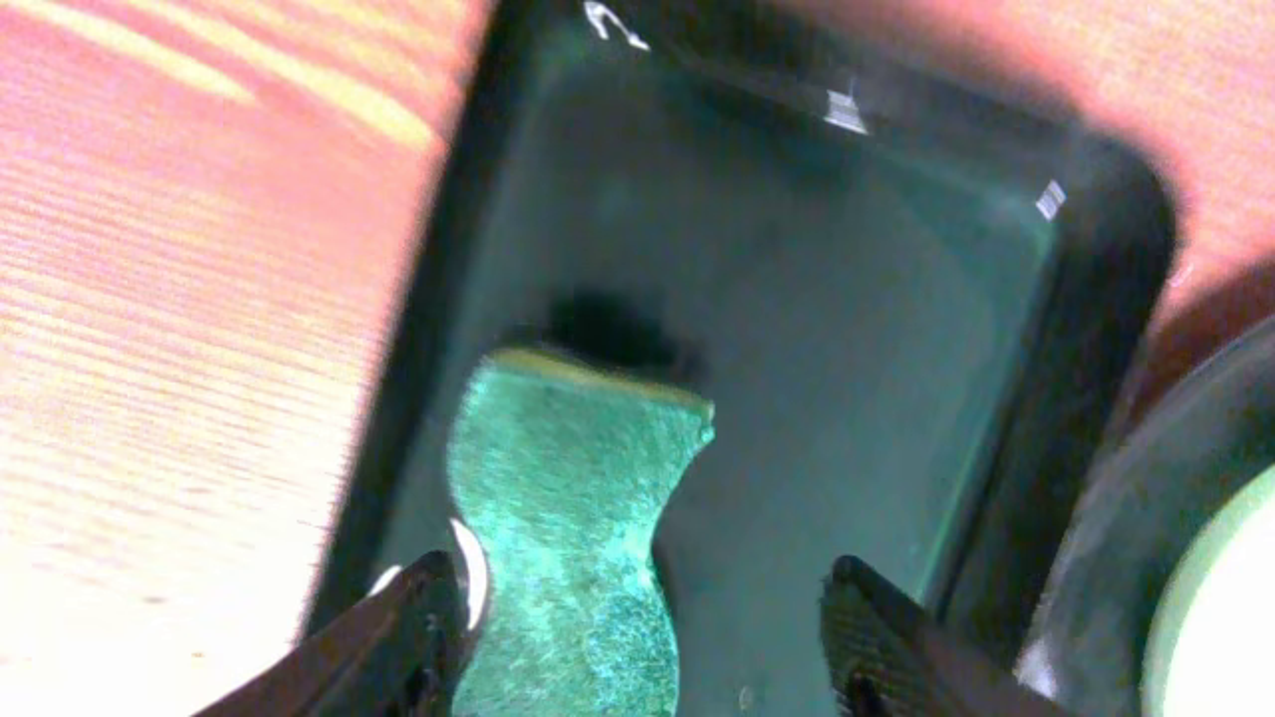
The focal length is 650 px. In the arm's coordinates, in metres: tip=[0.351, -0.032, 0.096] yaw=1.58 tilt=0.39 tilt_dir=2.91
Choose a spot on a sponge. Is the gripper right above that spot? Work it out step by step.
Sponge: pixel (568, 500)
Where the gripper would land: (611, 467)
Offset right in the picture ~ -0.012 m
Offset up in the picture ~ -0.009 m
Picture right, in the arm's axes = (cos(yaw), sin(yaw)) = (cos(1.58), sin(1.58)) = (-0.009, 1.000)
Picture up, in the arm's axes = (-sin(yaw), cos(yaw)) = (-1.000, -0.009)
Move = offset right * picture right + offset up * picture up = -0.012 * (-0.009, 1.000) + (-0.009) * (-1.000, -0.009) = (0.009, -0.012) m
Target = tip + move = (0.351, -0.032) + (0.009, -0.012) = (0.360, -0.044) m
Distance to move = sqrt(0.009**2 + (-0.012)**2) = 0.015 m
Lined up (within 0.02 m)? 0.015 < 0.02, so yes
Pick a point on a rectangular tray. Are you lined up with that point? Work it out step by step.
Rectangular tray: pixel (837, 321)
Where the gripper would land: (611, 467)
Offset right in the picture ~ 0.070 m
Offset up in the picture ~ 0.038 m
Picture right, in the arm's axes = (cos(yaw), sin(yaw)) = (cos(1.58), sin(1.58)) = (-0.009, 1.000)
Picture up, in the arm's axes = (-sin(yaw), cos(yaw)) = (-1.000, -0.009)
Move = offset right * picture right + offset up * picture up = 0.070 * (-0.009, 1.000) + 0.038 * (-1.000, -0.009) = (-0.039, 0.070) m
Target = tip + move = (0.351, -0.032) + (-0.039, 0.070) = (0.312, 0.038) m
Distance to move = sqrt((-0.039)**2 + 0.070**2) = 0.080 m
Lined up (within 0.02 m)? 0.080 >= 0.02, so no
